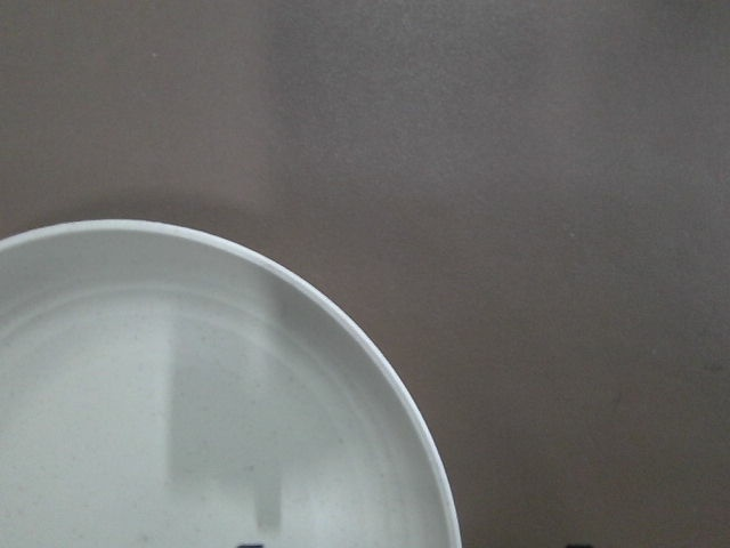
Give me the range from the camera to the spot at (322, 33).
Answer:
Close to 0.18 m.
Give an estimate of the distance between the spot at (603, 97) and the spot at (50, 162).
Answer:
Best guess: 0.19 m.
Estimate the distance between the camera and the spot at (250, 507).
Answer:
0.17 m or so.
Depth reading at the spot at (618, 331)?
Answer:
The spot at (618, 331) sits about 0.17 m away.
